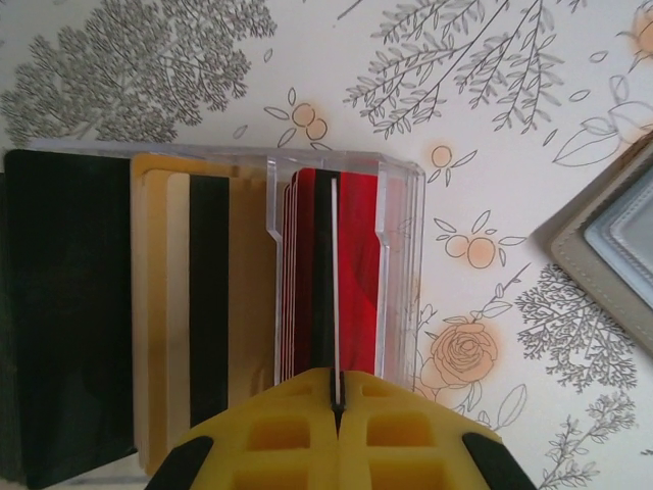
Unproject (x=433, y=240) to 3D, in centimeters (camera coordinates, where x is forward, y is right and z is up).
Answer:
(16.4, 4.2, 0.2)

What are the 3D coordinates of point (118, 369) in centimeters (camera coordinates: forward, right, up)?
(11.4, -6.1, -3.6)

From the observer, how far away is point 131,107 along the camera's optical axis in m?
0.171

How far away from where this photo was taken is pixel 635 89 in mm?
151

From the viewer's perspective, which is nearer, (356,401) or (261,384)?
(356,401)

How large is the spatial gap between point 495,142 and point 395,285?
0.070 meters

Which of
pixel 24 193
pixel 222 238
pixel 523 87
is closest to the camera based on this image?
pixel 24 193

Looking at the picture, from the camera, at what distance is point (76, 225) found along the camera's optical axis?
4.14 inches

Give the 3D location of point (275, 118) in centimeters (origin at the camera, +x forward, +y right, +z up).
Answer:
(16.5, -2.2, 5.3)

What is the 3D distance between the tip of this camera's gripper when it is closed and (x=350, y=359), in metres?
0.038

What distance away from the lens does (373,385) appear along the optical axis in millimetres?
81

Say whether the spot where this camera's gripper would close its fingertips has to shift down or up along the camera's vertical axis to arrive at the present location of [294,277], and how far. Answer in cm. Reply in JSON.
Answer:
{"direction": "up", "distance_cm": 2.5}

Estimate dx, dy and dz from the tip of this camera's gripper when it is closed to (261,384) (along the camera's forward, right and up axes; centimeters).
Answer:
(4.0, -2.5, -1.2)

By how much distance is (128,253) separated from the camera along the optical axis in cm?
11.2

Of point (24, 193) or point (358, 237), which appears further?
point (358, 237)

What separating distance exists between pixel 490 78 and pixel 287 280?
0.114 meters

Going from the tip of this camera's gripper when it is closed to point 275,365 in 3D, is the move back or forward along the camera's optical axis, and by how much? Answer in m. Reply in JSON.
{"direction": "forward", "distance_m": 0.029}

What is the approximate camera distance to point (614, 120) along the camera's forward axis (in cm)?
15.3

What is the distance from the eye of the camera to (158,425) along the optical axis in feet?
0.372

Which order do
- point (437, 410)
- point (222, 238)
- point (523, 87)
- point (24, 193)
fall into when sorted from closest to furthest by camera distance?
point (437, 410) → point (24, 193) → point (222, 238) → point (523, 87)

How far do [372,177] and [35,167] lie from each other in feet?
0.297

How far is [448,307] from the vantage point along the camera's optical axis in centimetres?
16.5

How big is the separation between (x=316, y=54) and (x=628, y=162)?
0.130 meters

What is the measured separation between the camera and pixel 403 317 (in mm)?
165

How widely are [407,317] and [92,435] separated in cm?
11.7

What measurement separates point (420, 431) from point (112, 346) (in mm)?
89

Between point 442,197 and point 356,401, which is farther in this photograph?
point 442,197
